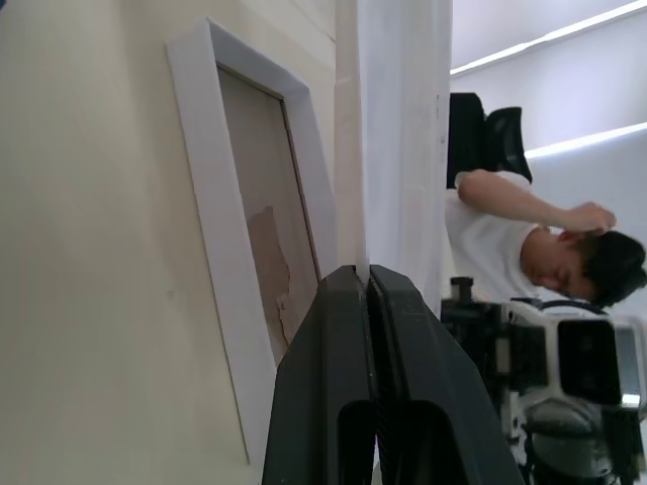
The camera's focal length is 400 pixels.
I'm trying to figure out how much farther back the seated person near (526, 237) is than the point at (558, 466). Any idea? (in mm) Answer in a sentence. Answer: Depth difference is 740 millimetres.
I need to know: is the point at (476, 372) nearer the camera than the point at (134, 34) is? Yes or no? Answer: Yes.
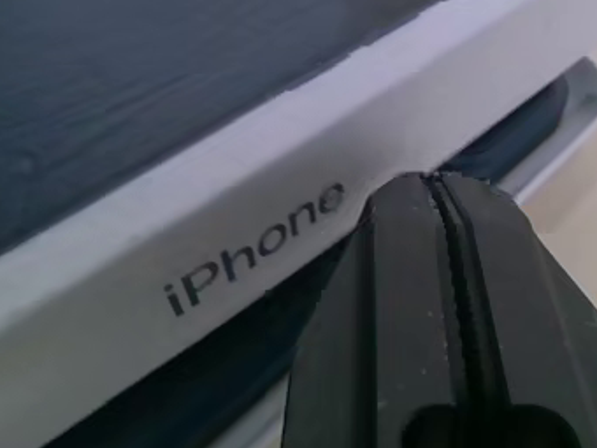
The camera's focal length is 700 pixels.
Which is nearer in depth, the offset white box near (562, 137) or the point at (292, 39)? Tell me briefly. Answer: The point at (292, 39).
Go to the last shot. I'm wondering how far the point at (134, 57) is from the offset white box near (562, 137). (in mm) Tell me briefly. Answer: About 89 millimetres, straight-line.
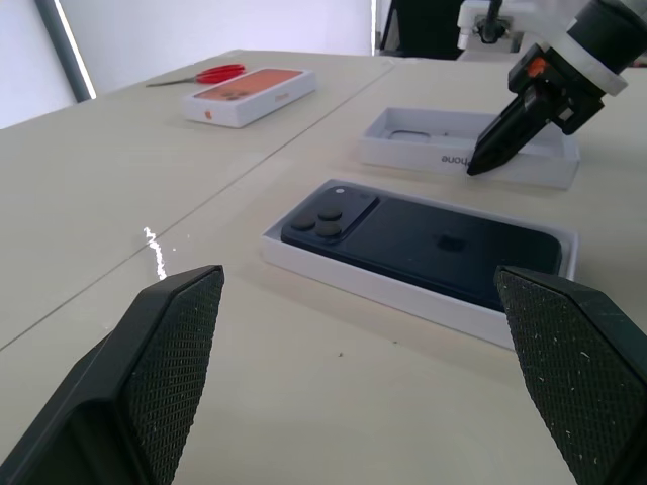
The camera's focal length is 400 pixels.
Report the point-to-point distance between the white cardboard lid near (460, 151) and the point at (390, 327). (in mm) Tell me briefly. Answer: Around 188 millimetres.
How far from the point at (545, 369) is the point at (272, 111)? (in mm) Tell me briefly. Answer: Around 498 millimetres.
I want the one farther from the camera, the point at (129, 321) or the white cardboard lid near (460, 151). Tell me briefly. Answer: The white cardboard lid near (460, 151), by depth.
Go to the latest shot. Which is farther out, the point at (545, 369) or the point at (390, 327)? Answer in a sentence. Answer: The point at (390, 327) is the more distant one.
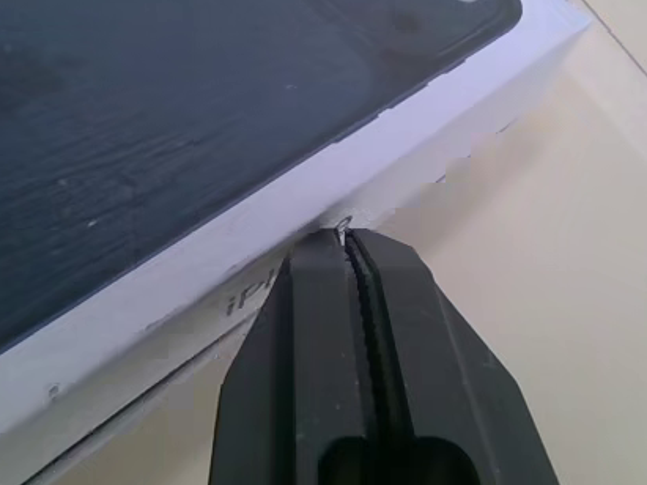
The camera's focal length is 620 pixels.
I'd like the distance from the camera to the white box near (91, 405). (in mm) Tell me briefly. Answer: Close to 84 millimetres.
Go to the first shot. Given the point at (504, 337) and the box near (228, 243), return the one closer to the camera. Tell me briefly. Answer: Closer: the box near (228, 243)
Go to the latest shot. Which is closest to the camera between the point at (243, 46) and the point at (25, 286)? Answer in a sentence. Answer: The closer one is the point at (25, 286).
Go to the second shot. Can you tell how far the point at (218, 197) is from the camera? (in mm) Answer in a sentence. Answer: That's 85 millimetres.
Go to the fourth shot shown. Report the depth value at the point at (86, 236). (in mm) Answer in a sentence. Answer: That's 82 millimetres.
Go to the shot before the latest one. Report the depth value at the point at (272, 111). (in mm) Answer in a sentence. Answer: That's 523 millimetres.
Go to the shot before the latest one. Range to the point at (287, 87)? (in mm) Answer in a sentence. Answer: Its depth is about 541 millimetres.
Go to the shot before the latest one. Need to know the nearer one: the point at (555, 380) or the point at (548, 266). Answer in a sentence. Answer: The point at (555, 380) is nearer.
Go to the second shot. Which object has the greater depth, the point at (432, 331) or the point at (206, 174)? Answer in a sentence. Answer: The point at (206, 174) is deeper.
